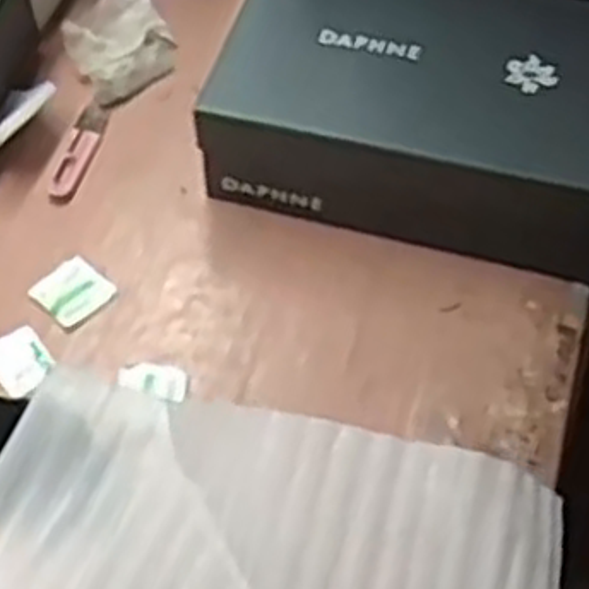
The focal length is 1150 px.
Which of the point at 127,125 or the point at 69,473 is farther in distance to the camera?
the point at 127,125

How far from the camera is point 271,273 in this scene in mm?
796

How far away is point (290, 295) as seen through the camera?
789mm

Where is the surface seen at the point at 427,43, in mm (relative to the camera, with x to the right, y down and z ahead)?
(91, -172, 777)

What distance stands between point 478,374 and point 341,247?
0.132 meters

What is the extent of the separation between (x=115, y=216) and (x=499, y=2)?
0.311 metres

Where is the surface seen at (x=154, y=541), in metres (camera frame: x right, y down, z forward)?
(-0.068, 0.117, 0.577)

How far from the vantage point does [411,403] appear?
74.7 cm

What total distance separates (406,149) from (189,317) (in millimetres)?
185

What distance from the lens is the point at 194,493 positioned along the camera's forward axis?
0.589 m

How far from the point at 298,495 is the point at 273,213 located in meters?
0.288

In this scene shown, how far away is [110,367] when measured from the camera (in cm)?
76.5

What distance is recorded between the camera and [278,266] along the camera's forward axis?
0.800 metres

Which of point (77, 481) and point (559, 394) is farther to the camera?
point (559, 394)

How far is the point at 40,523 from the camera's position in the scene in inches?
23.38

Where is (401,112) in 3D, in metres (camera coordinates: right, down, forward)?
(0.069, -0.117, 0.732)

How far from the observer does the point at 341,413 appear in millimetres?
750

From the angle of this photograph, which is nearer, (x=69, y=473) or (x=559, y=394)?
(x=69, y=473)

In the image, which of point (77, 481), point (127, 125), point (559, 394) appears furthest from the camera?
point (127, 125)

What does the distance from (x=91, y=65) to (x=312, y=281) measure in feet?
0.840

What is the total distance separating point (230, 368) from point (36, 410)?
0.542ft

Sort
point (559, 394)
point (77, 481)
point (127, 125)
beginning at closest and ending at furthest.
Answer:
point (77, 481)
point (559, 394)
point (127, 125)

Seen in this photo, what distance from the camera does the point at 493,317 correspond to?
30.40 inches
